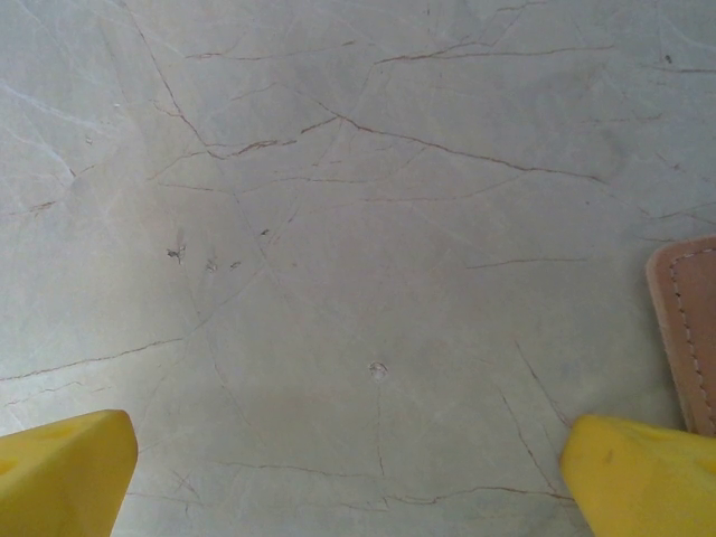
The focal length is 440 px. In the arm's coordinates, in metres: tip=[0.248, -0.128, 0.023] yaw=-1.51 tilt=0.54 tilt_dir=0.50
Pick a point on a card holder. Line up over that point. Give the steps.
Card holder: at (688, 336)
Where the gripper would land: (367, 419)
Gap right in the image ≈ 0.065 m
Gap up in the image ≈ 0.021 m
Image right, in the arm's axes = (cos(yaw), sin(yaw)) = (cos(-1.51), sin(-1.51)) = (0.061, -0.998)
Image up, in the arm's axes = (-sin(yaw), cos(yaw)) = (0.998, 0.061)
Move = gap right × image right + gap up × image up = 0.065 × (0.061, -0.998) + 0.021 × (0.998, 0.061) = (0.025, -0.064) m
Goal = tip + move = (0.248, -0.128) + (0.025, -0.064) = (0.273, -0.192) m
Length of the move = √(0.025² + (-0.064)²) = 0.069 m
Lined up before the move (within 0.02 m)? 0.069 ≥ 0.02, so no
